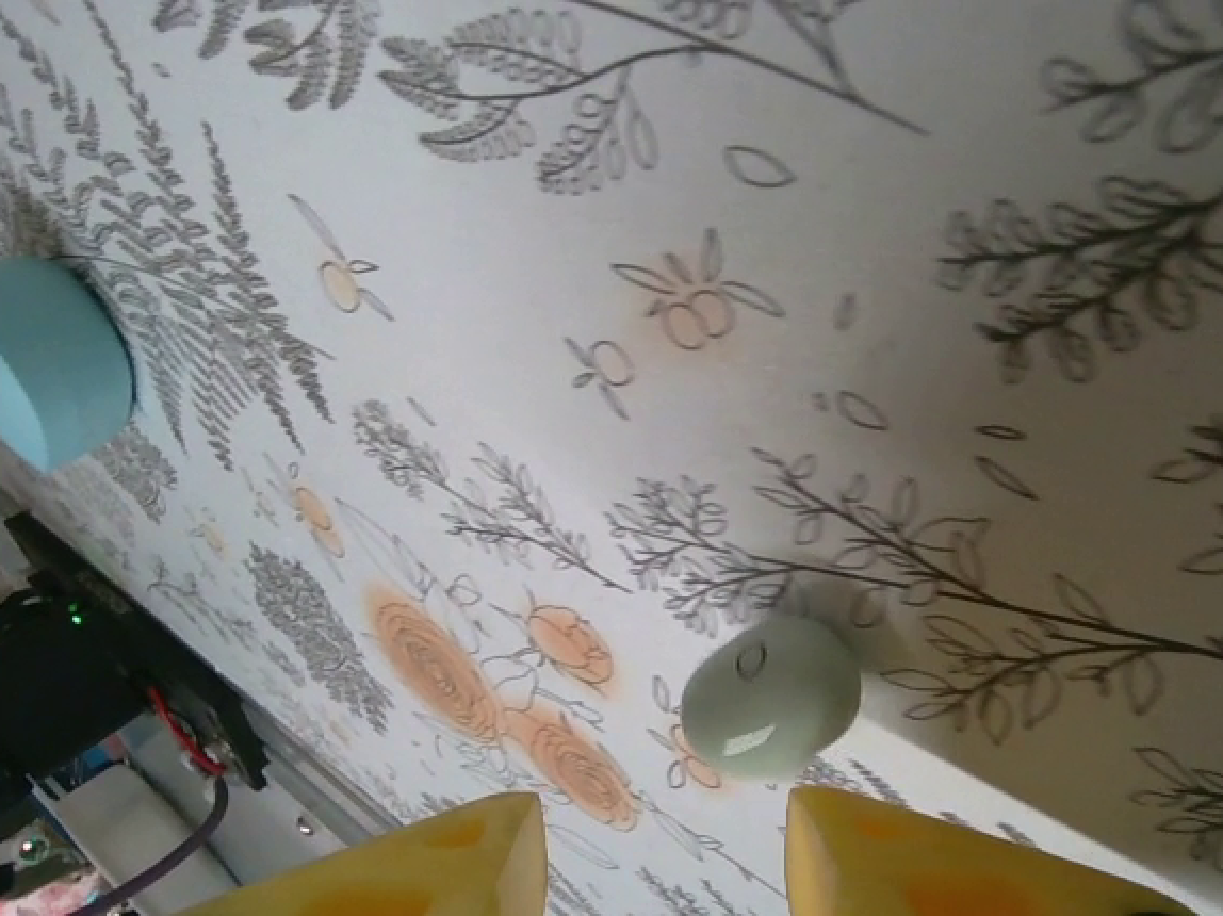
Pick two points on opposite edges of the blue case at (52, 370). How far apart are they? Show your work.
Actual span ~ 5.0 cm
Endpoints: (52, 260), (52, 469)
Span in pixels = 469 - 260 = 209 px
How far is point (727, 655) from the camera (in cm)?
9.6
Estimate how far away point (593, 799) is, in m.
0.166
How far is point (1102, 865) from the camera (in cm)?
9.0
